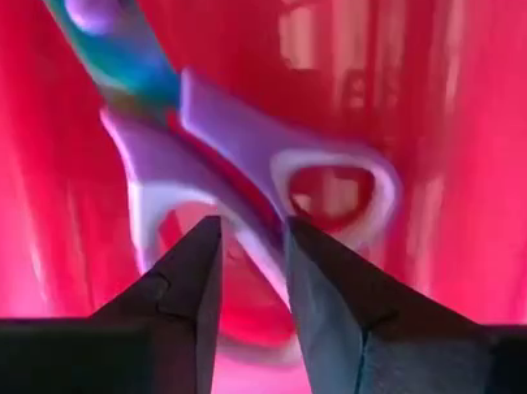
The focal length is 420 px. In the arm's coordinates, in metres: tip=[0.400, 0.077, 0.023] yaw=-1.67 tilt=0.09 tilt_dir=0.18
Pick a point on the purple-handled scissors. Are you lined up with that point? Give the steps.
Purple-handled scissors: pixel (184, 108)
Spot straight below the gripper: (257, 226)
Error right in the image ≈ -0.019 m
Error up in the image ≈ 0.032 m
Image right, in the arm's axes = (cos(yaw), sin(yaw)) = (cos(-1.67), sin(-1.67)) = (-0.099, -0.995)
Image up, in the arm's axes = (-sin(yaw), cos(yaw)) = (0.995, -0.099)
Move = error right × image right + error up × image up = -0.019 × (-0.099, -0.995) + 0.032 × (0.995, -0.099) = (0.034, 0.016) m
New position = tip + move = (0.400, 0.077) + (0.034, 0.016) = (0.434, 0.093) m
Distance to move = √(0.034² + 0.016²) = 0.038 m
Lined up (within 0.02 m)? 0.038 ≥ 0.02, so no
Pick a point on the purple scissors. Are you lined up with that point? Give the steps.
Purple scissors: pixel (249, 210)
Spot straight below the gripper: (257, 226)
Error right in the image ≈ -0.002 m
Error up in the image ≈ 0.004 m
Image right, in the arm's axes = (cos(yaw), sin(yaw)) = (cos(-1.67), sin(-1.67)) = (-0.099, -0.995)
Image up, in the arm's axes = (-sin(yaw), cos(yaw)) = (0.995, -0.099)
Move = error right × image right + error up × image up = -0.002 × (-0.099, -0.995) + 0.004 × (0.995, -0.099) = (0.004, 0.002) m
New position = tip + move = (0.400, 0.077) + (0.004, 0.002) = (0.404, 0.079) m
Distance to move = √(0.004² + 0.002²) = 0.004 m
Lined up (within 0.02 m)? 0.004 < 0.02, so yes
